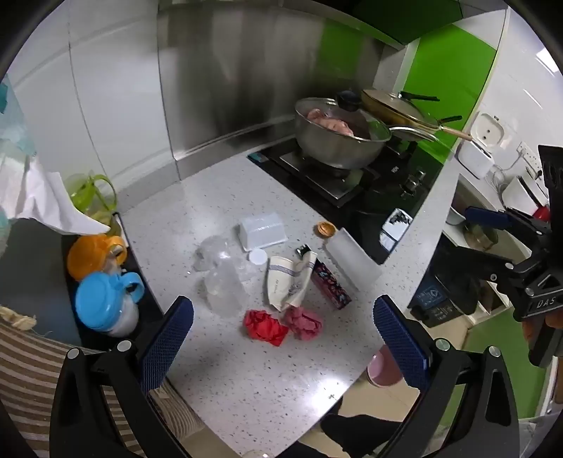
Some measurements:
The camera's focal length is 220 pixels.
1. Check: the dark patterned box at pixel x=331, y=286 nearer than 10 cm to camera? True or false?
false
2. From where the camera stands, is the crushed white paper cup at pixel x=286, y=282 or the red crumpled paper at pixel x=265, y=328 closer?
The crushed white paper cup at pixel x=286, y=282 and the red crumpled paper at pixel x=265, y=328 differ in depth, and the closer of them is the red crumpled paper.
3. Tell me the distance between the camera and the pink crumpled paper at pixel x=303, y=321.
The pink crumpled paper at pixel x=303, y=321 is at a depth of 28 cm.
4. The gold cap at pixel x=326, y=230 or point x=416, y=179: which one is farther away from the camera?
In terms of distance to the camera, between the gold cap at pixel x=326, y=230 and point x=416, y=179 the larger belongs to point x=416, y=179.
5. Tell me the distance from the viewpoint to the speckled white counter at pixel x=246, y=381.
The photo places the speckled white counter at pixel x=246, y=381 at a depth of 26 cm.
6. When you look at this picture and think about how far things are from the camera, which would you say is nearer, point x=433, y=124 or the white cap at pixel x=258, y=256?
Between point x=433, y=124 and the white cap at pixel x=258, y=256, the one closer to the camera is the white cap at pixel x=258, y=256.
7. Tell which is farther away: point x=406, y=364 or the white plastic strip at pixel x=352, y=261.
Given point x=406, y=364 and the white plastic strip at pixel x=352, y=261, the farther one from the lens is the white plastic strip at pixel x=352, y=261.
